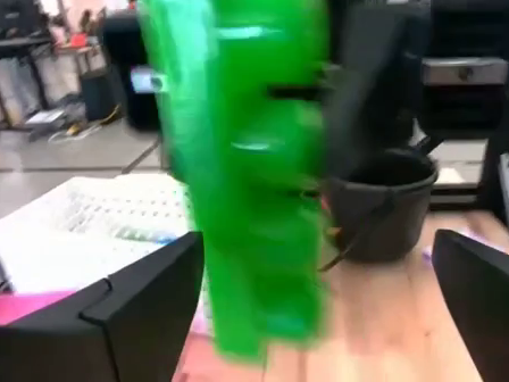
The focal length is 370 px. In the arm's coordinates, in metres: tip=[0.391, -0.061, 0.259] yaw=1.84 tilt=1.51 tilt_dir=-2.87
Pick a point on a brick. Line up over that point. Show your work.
Brick: at (252, 167)
Spot straight below the gripper: (322, 244)
Offset right in the image ≈ -0.018 m
Offset up in the image ≈ 0.001 m
Image right, in the arm's axes = (cos(yaw), sin(yaw)) = (cos(1.84), sin(1.84)) = (-0.266, 0.964)
Image up, in the arm's axes = (-sin(yaw), cos(yaw)) = (-0.964, -0.266)
Move = offset right × image right + offset up × image up = -0.018 × (-0.266, 0.964) + 0.001 × (-0.964, -0.266) = (0.004, -0.018) m
Target = tip + move = (0.391, -0.061) + (0.004, -0.018) = (0.395, -0.079) m
Distance to move = √(0.004² + (-0.018)²) = 0.018 m
Lined up before moving (within 0.02 m)? 0.018 < 0.02, so yes
